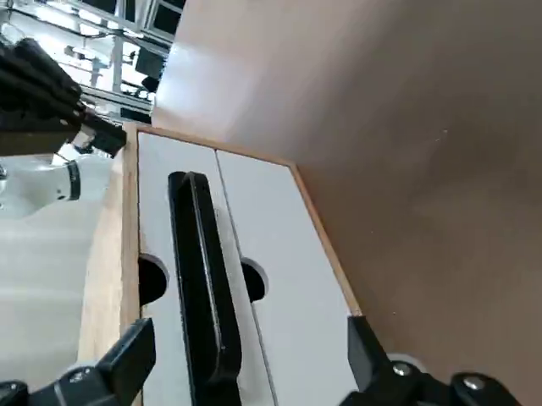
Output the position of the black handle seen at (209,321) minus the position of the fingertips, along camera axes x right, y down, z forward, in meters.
(-0.030, 0.018, 0.046)
